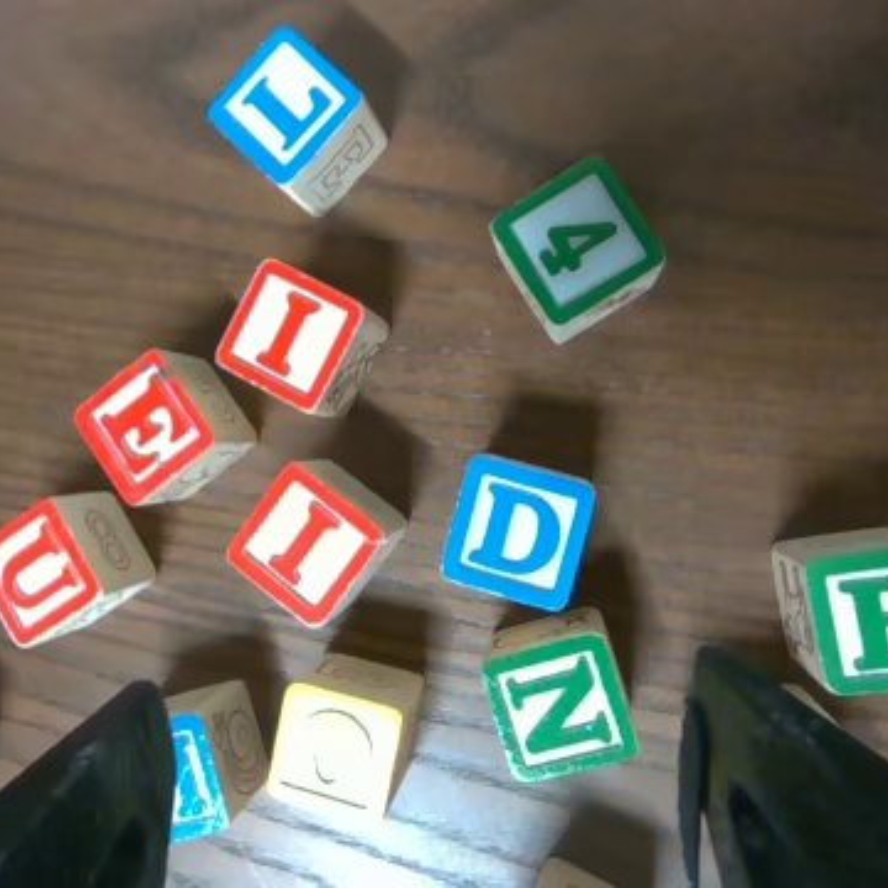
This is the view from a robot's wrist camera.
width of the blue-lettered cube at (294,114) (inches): 1.5
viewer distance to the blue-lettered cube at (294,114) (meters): 0.195
